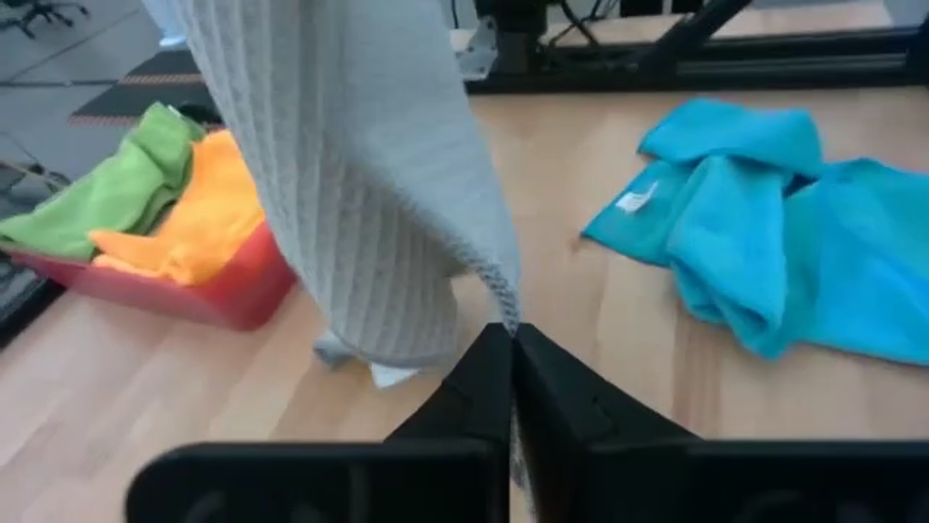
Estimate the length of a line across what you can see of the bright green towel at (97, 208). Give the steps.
True span: about 17.0 cm
Edges: (41, 252), (201, 129)
Span in the image = sqrt((201 - 41)^2 + (252 - 129)^2) = 202 px
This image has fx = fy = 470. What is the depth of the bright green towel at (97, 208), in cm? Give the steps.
Distance from the camera = focal length * true span / span in the image = 470 * 17.0 / 202 = 39.6 cm
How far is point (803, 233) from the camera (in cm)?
28.8
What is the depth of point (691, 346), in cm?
28.4
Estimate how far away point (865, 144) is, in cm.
36.7
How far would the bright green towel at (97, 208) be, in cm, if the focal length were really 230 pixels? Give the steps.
Distance from the camera = focal length * true span / span in the image = 230 * 17.0 / 202 = 19.4 cm
